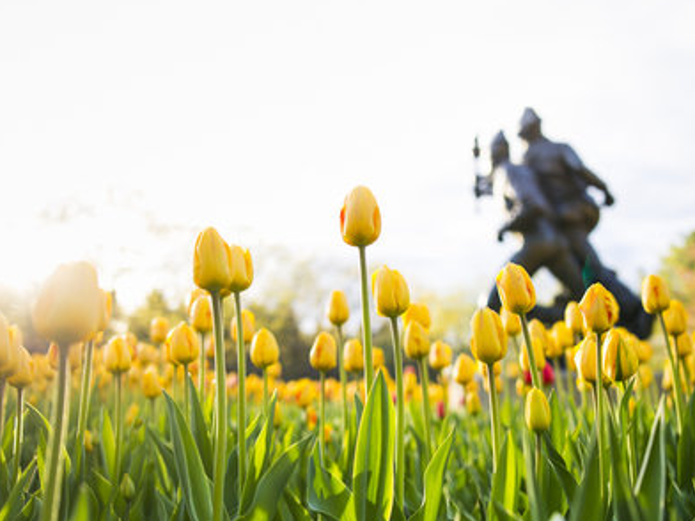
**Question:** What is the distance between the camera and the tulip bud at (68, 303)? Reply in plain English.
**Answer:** The camera sees the tulip bud at (68, 303) at a depth of 23.2 in.

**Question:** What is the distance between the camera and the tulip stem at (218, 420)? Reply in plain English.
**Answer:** The camera sees the tulip stem at (218, 420) at a depth of 28.0 in.

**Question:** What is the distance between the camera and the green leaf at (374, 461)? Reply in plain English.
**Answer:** The camera sees the green leaf at (374, 461) at a depth of 32.3 in.

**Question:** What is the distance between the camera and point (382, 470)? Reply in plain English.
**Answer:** The camera sees point (382, 470) at a depth of 32.3 in.

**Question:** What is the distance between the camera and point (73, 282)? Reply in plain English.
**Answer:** The camera sees point (73, 282) at a depth of 23.2 in.

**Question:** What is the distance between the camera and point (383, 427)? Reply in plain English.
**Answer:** The camera sees point (383, 427) at a depth of 32.7 in.

